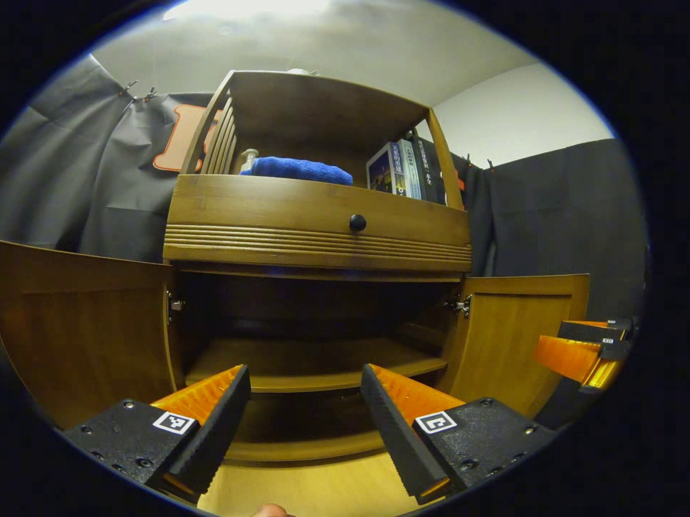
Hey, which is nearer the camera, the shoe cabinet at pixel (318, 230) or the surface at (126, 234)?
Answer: Pretty sure it's the shoe cabinet at pixel (318, 230).
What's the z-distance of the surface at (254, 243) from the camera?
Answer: Approximately 0.288 m.
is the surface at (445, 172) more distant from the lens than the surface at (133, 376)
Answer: Yes.
